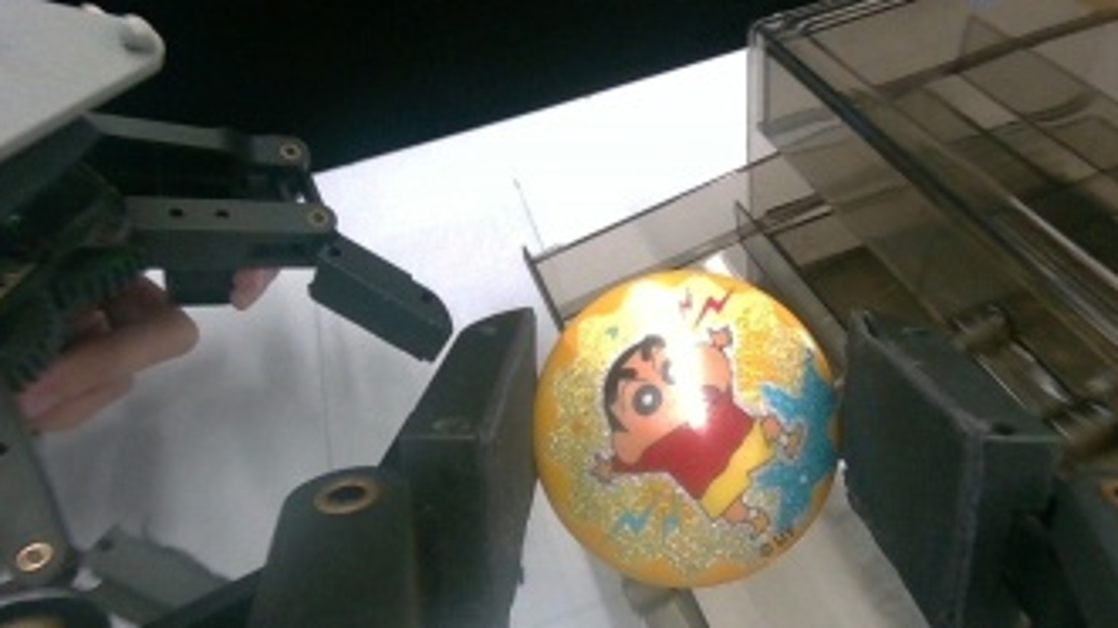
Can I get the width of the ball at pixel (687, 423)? Approx. 3.8 cm.
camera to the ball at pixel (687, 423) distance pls Approx. 8.4 cm.
